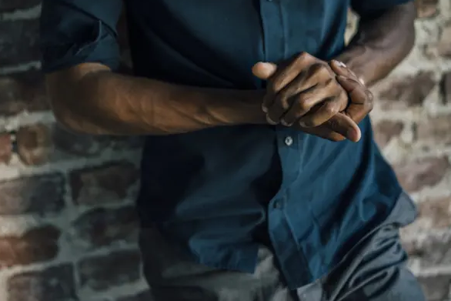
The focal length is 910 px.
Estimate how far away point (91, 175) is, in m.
1.74
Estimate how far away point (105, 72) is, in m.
1.45
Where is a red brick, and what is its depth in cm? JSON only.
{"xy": [7, 250], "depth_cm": 173.6}
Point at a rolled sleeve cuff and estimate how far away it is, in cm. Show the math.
Position in the image: (83, 52)
Edges: (41, 61), (118, 45)
Size in the image = √((118 − 41)² + (61 − 45)²) = 79 px
True size ≈ 12.4 cm
Depth = focal length × true size / size in the image = 910 × 12.4 / 79 = 142.8 cm
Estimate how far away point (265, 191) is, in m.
1.52
